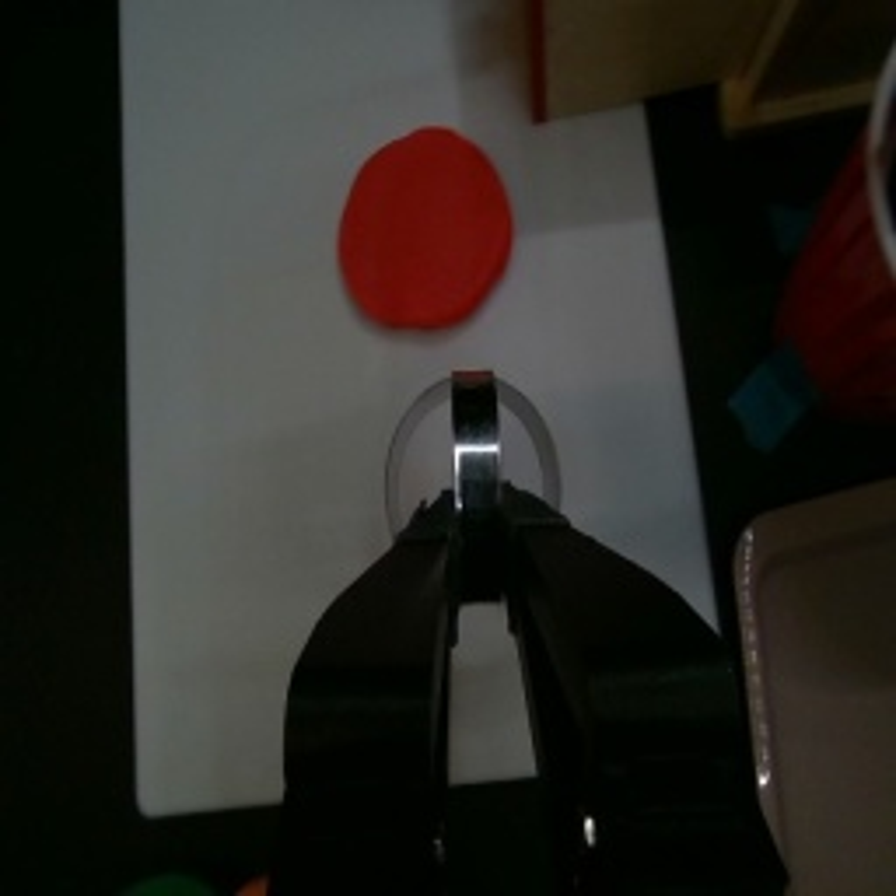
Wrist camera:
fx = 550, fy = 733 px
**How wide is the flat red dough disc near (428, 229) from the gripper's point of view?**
8.0 cm

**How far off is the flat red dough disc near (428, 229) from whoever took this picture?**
25.0 cm

